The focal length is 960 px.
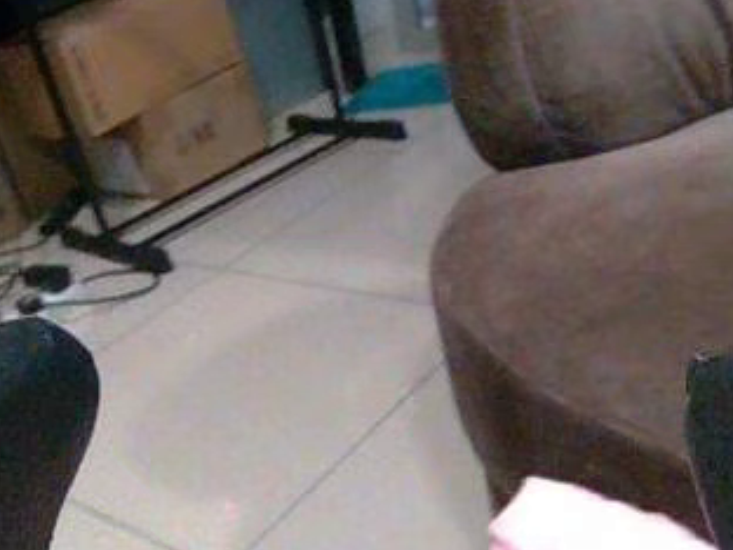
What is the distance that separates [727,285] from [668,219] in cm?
8.4

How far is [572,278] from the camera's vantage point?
0.620 metres

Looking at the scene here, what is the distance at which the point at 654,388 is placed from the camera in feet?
1.739

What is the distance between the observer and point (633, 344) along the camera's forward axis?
55.5cm

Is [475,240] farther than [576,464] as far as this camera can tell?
Yes

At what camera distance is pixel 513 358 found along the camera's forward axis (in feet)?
2.018

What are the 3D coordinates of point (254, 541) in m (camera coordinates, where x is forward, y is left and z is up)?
(1.064, 0.125, -0.300)

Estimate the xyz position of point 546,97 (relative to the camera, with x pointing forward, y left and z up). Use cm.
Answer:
(79.6, -14.6, 14.3)

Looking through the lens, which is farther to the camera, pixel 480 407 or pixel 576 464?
pixel 480 407

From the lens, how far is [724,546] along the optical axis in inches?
3.84

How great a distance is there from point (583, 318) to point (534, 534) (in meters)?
0.135

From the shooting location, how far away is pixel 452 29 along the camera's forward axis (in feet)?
2.634

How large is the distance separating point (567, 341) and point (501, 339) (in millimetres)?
56

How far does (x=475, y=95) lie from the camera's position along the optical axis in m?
0.813

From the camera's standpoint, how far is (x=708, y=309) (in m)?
0.548

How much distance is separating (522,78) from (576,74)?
43 millimetres

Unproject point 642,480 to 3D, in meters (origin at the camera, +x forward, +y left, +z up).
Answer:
(0.528, -0.150, -0.112)

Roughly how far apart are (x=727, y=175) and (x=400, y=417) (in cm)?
64.7

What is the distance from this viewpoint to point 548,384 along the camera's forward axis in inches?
22.92

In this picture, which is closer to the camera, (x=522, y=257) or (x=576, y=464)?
(x=576, y=464)

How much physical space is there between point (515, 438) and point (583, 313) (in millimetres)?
99
